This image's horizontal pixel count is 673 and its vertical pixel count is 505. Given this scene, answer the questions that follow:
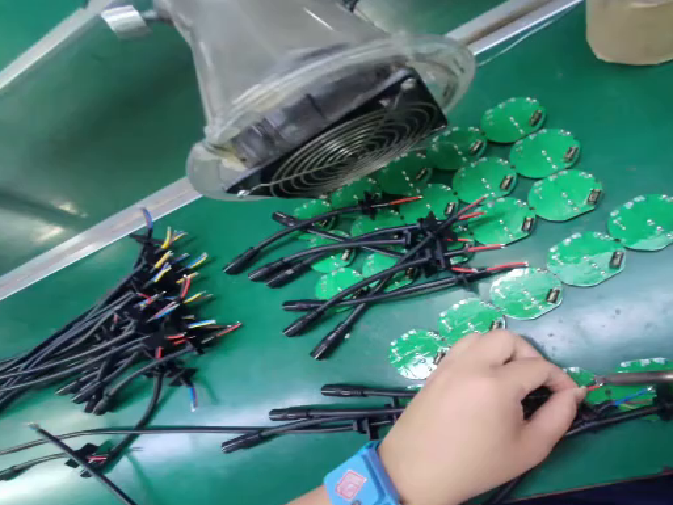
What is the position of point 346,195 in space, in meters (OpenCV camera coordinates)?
(0.011, -0.058, 0.355)

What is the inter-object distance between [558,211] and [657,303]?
9.7 cm

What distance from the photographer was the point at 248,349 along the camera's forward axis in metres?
0.357

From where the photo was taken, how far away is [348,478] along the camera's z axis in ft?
0.546

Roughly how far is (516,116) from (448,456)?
11.39 inches

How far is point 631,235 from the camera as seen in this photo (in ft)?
0.719

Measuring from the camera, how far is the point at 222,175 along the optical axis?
0.248m

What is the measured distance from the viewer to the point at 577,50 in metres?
0.295

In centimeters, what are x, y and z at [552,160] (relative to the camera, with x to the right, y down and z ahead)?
(14.3, -8.1, 26.7)

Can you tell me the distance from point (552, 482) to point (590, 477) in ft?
0.072

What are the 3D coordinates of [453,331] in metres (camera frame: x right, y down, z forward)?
(0.076, 0.069, 0.257)

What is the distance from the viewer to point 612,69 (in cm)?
27.4

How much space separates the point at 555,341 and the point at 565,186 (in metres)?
0.133

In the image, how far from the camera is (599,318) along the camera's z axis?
211mm

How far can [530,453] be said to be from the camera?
0.156 metres

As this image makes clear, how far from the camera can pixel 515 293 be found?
243 millimetres
